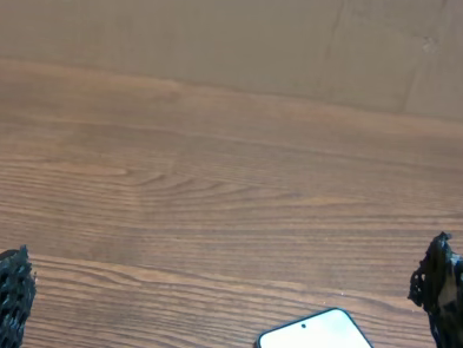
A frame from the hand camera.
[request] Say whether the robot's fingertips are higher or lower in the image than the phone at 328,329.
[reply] higher
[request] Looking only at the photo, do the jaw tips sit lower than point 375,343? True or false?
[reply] false
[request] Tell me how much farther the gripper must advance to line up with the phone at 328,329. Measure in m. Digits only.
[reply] 0.106
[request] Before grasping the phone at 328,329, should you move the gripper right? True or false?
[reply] true
